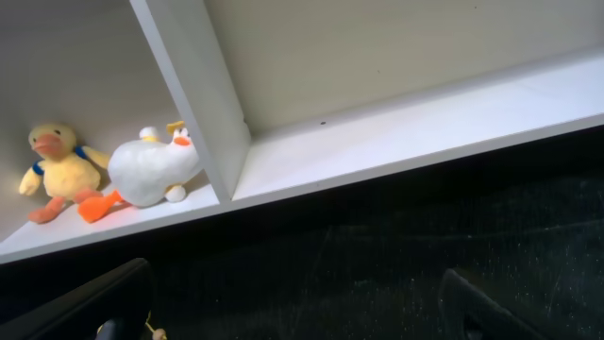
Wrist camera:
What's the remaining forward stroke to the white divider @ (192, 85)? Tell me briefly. 22.7 cm or so.
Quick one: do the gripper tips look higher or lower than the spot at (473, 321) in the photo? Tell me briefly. The gripper tips are higher in the photo.
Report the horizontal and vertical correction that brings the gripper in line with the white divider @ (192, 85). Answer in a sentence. Jog 10.8 cm left and 0.7 cm up.
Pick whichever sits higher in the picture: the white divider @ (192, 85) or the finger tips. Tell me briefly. In the picture, the white divider @ (192, 85) appears higher than the finger tips.
